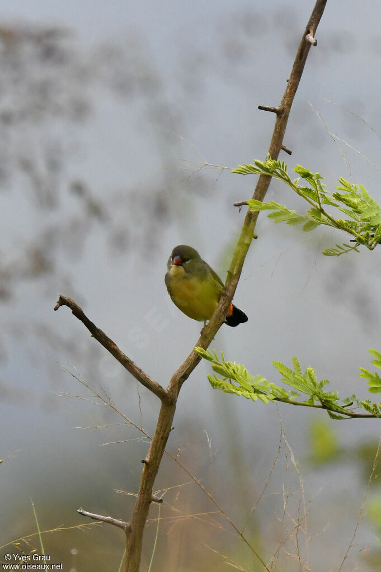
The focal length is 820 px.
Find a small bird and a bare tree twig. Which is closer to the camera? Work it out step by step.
Small bird: at (197, 287), depth: about 74.1 cm
Bare tree twig: at (207, 332), depth: about 65.4 cm
Compare the depths: 65.4 < 74.1
Closer to the camera: bare tree twig
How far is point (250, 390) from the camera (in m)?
0.513
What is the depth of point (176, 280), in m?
0.762
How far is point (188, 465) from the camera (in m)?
0.785
